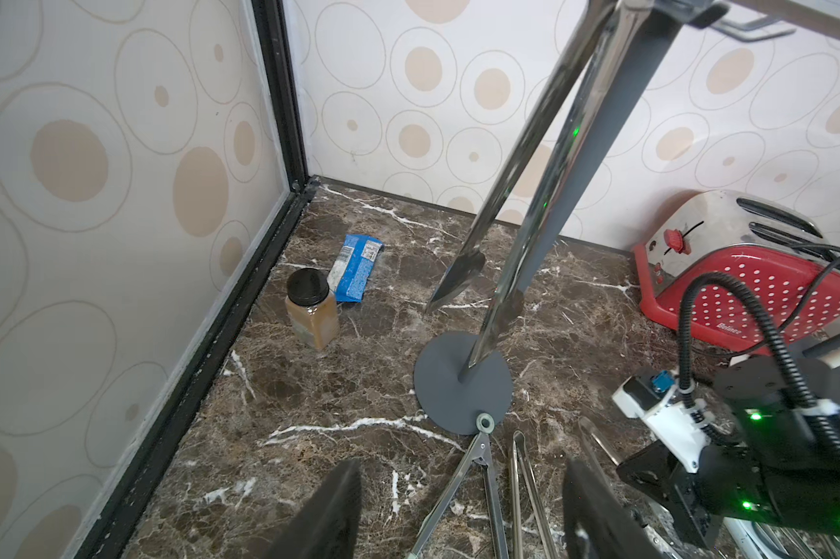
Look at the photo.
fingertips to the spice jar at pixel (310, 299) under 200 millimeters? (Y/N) N
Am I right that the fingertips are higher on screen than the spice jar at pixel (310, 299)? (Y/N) N
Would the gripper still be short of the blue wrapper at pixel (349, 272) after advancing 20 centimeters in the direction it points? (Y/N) Y
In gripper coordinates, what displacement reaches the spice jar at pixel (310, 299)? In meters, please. left: 0.163 meters; down: 0.079 meters; forward: 0.251 meters
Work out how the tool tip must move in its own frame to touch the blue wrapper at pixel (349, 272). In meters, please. left: 0.168 meters; down: 0.112 meters; forward: 0.392 meters
